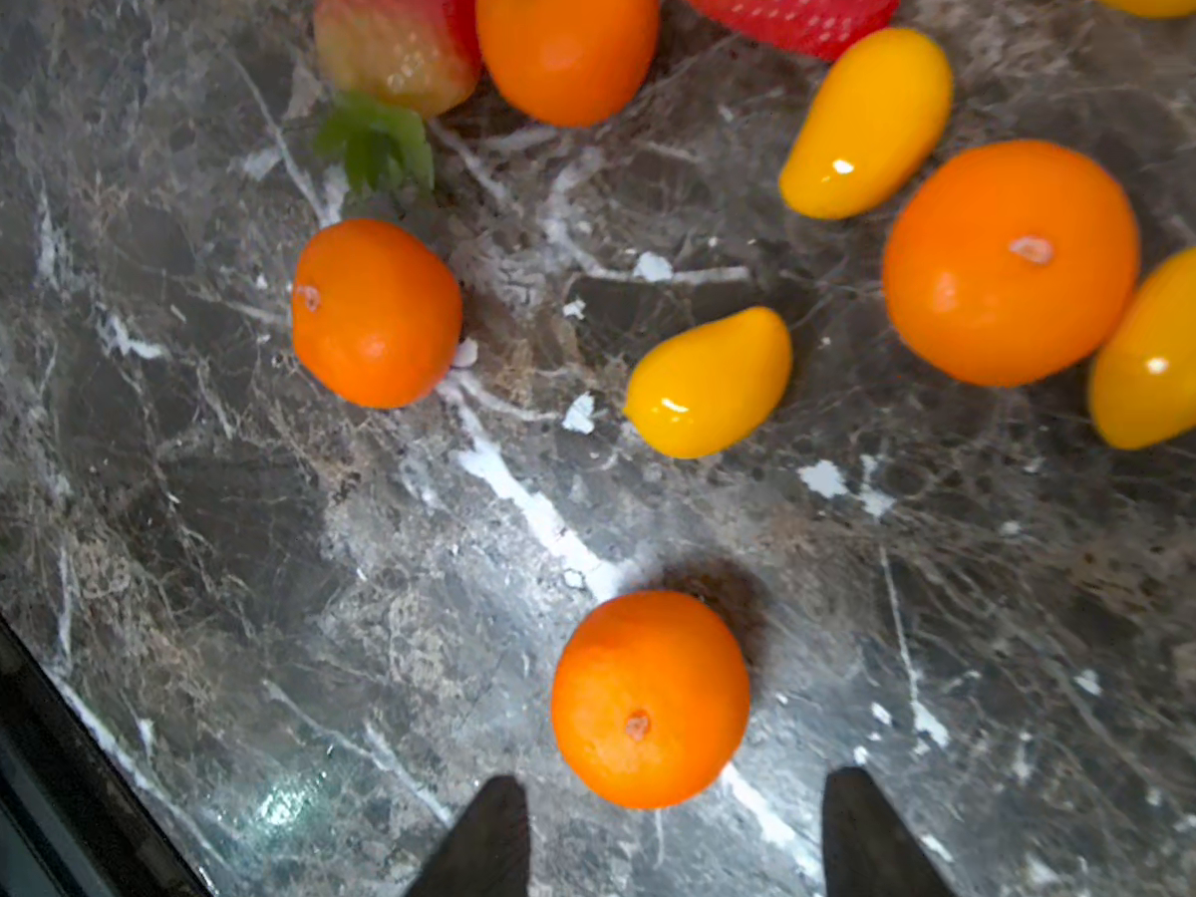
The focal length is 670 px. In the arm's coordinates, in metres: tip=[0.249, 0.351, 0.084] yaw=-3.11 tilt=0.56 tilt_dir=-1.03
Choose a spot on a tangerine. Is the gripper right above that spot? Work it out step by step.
Tangerine: pixel (649, 699)
Going straight down, the gripper lands at: (742, 677)
Error right in the picture ≈ -0.016 m
Error up in the picture ≈ -0.001 m
Picture right, in the arm's axes = (cos(yaw), sin(yaw)) = (cos(-3.11), sin(-3.11)) = (-1.000, -0.032)
Picture up, in the arm's axes = (-sin(yaw), cos(yaw)) = (0.032, -1.000)
Move = error right × picture right + error up × picture up = -0.016 × (-1.000, -0.032) + (-0.001) × (0.032, -1.000) = (0.016, 0.002) m
New position = tip + move = (0.249, 0.351) + (0.016, 0.002) = (0.265, 0.353) m
Length of the move = √(0.016² + 0.002²) = 0.016 m
Lined up (within 0.02 m)? 0.016 < 0.02, so yes
